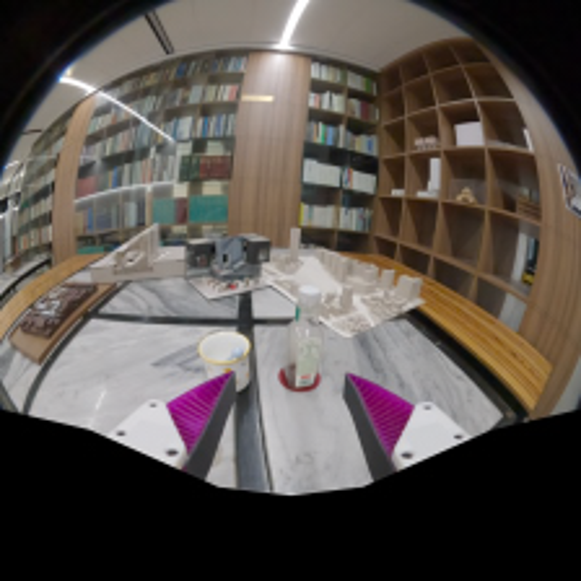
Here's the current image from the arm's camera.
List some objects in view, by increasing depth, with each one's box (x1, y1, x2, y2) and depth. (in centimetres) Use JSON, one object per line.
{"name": "clear plastic bottle", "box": [285, 285, 324, 389], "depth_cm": 38.6}
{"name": "white paper cup", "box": [197, 332, 252, 392], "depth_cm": 40.9}
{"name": "white architectural model", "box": [265, 249, 423, 337], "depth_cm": 89.0}
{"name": "white architectural model", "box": [91, 223, 184, 283], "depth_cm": 89.8}

